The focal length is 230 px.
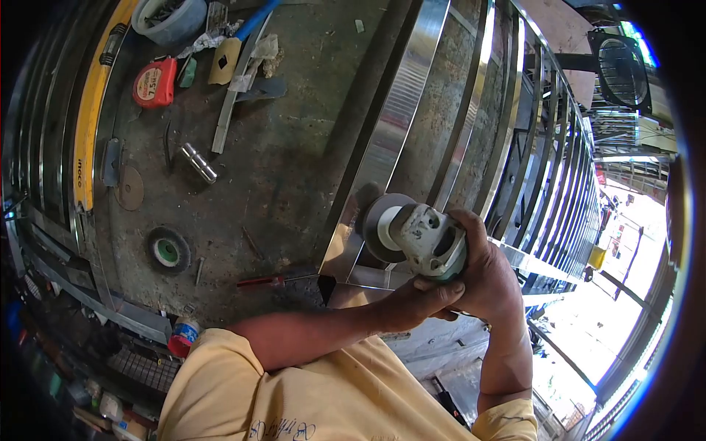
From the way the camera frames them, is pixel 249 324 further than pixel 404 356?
No

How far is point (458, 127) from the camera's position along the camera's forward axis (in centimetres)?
33.1

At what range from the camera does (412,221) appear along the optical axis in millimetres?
241

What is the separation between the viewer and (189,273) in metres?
0.354

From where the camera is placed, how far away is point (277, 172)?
1.147ft

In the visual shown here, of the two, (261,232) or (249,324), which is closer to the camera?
(249,324)

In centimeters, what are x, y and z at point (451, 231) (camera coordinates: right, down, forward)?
(12.6, 2.3, 23.5)

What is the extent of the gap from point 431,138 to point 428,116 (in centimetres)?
4.3

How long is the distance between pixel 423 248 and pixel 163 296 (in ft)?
1.646

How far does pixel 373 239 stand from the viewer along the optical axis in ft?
0.978

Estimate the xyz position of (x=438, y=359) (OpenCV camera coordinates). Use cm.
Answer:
(114.6, 171.2, 203.4)

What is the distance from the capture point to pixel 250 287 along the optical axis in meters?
0.393

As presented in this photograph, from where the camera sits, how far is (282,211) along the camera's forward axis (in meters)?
0.371

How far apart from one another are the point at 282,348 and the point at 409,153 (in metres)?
0.374

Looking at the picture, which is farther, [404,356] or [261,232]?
[404,356]

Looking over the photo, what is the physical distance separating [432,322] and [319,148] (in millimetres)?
1998

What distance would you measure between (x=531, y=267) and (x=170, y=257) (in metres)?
1.567

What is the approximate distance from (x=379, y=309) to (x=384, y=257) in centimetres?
7.3

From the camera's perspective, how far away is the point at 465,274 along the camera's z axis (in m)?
0.223

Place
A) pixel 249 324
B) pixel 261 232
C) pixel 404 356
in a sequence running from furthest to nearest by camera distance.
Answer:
pixel 404 356
pixel 261 232
pixel 249 324

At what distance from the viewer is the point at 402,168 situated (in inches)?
15.64

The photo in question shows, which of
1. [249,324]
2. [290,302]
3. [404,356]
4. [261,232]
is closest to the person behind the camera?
[249,324]

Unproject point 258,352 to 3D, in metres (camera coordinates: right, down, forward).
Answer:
(-0.104, 0.180, 0.234)
